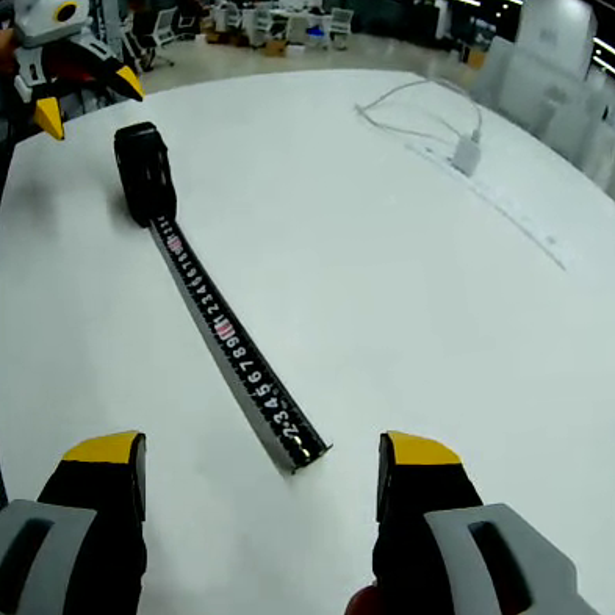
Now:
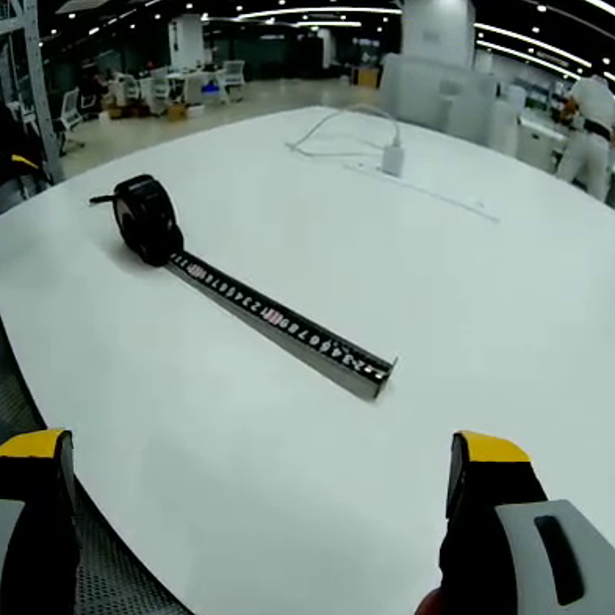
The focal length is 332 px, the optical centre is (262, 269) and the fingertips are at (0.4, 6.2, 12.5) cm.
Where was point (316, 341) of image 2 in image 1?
[256, 380]
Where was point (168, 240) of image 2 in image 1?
[160, 198]
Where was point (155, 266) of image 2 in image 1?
[141, 226]
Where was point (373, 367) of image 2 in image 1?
[305, 440]
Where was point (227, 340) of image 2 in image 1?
[175, 339]
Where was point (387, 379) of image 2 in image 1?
[315, 460]
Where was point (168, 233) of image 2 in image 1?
[161, 190]
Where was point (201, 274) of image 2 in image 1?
[177, 249]
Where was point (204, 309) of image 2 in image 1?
[166, 292]
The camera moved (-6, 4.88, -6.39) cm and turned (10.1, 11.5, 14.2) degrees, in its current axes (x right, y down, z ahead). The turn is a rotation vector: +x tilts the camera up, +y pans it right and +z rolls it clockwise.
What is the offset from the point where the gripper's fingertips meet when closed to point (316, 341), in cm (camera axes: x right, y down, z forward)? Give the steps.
Same point in image 1: (256, 380)
Lens distortion: small
With the camera's turn undone = (256, 380) rotated by (-10.1, -11.5, -14.2) degrees = (224, 458)
Disparity in y = 458 − 341 = 117 px
Pixels from centre = 458 − 269 = 189 px
Depth = (focal length × move down − pixels from centre × move ahead) / disparity = (332 × 4.88 − 189 × (-6.39)) / 117 = (1620.16 − (-1207.71)) / 117 = 2827.87 / 117 = 24.2 cm
Right of the camera ≈ 4.1 cm
Down from the camera ≈ 5.4 cm
From the fingertips = (right, down, depth) − fingertips = (4.1, 5.4, 24.2) − (0.4, 6.2, 12.5) = (3.7, -0.8, 11.7) cm
If I closed now, would that point be between the fingertips? no
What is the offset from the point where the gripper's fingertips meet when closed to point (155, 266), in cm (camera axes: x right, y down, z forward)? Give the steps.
Same point in image 1: (141, 226)
Lens distortion: small
With the camera's turn undone = (141, 226) rotated by (-10.1, -11.5, -14.2) degrees = (58, 326)
Disparity in x = 58 − 155 = -97 px
Pixels from centre = 58 − 262 = -204 px
Depth = (focal length × move right − pixels from centre × move ahead) / disparity = (332 × (-6) − (-204) × (-6.39)) / (-97) = (-1992 − 1303.56) / (-97) = -3295.56 / (-97) = 34.0 cm
Right of the camera ≈ -11.3 cm
Down from the camera ≈ -0.3 cm
From the fingertips = (right, down, depth) − fingertips = (-11.3, -0.3, 34.0) − (0.4, 6.2, 12.5) = (-11.7, -6.5, 21.5) cm
If I closed now, would that point be between the fingertips? no
